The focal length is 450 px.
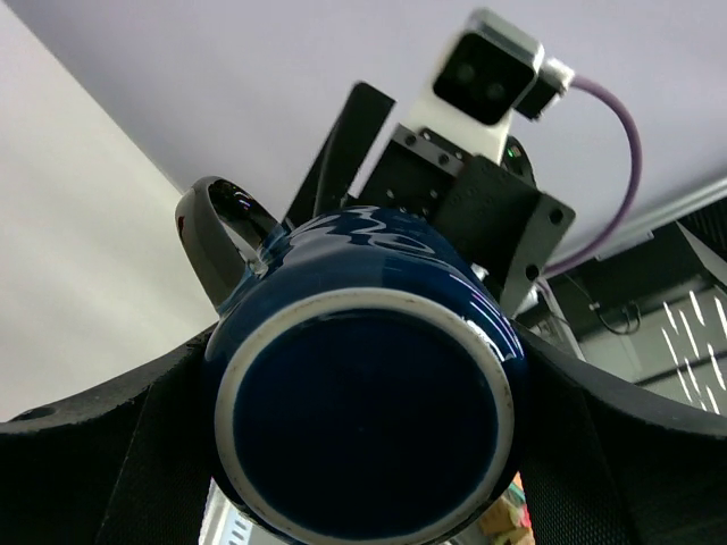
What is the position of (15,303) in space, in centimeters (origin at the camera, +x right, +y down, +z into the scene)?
(-32.7, 2.7, 40.5)

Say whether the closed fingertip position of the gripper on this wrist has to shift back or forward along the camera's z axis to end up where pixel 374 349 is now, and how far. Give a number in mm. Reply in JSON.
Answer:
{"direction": "back", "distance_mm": 50}

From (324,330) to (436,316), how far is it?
0.025 m

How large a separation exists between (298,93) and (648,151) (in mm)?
568

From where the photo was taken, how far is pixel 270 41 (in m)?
0.638

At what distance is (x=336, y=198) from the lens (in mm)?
205

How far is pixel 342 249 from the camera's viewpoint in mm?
108

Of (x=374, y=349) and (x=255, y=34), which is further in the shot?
(x=255, y=34)

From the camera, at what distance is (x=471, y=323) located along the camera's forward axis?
0.318 feet

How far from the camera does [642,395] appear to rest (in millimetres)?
83

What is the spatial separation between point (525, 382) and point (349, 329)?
4.3cm

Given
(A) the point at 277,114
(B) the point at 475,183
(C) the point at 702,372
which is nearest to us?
(B) the point at 475,183

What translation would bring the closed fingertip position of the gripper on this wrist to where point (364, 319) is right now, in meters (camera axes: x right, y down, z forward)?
(0.000, -0.009, -0.052)

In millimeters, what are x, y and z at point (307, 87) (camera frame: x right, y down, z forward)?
(-95, -283, 672)

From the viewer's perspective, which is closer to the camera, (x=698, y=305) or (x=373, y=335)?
(x=373, y=335)

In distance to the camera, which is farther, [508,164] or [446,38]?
[446,38]

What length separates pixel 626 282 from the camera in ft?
3.068

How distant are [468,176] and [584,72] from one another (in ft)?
1.827

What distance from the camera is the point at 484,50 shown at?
0.695 feet

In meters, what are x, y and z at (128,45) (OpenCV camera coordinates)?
(-0.353, -0.334, 0.644)

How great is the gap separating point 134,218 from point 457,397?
0.598 m

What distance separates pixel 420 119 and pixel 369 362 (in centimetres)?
17.8

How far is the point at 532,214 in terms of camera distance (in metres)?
0.224

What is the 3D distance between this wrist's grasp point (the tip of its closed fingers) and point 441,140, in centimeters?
13.6

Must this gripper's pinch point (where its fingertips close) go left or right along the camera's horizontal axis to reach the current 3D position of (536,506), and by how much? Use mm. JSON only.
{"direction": "right", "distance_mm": 44}

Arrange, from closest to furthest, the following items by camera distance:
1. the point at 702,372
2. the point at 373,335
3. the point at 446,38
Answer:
the point at 373,335 → the point at 446,38 → the point at 702,372

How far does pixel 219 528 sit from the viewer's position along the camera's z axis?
0.479 meters
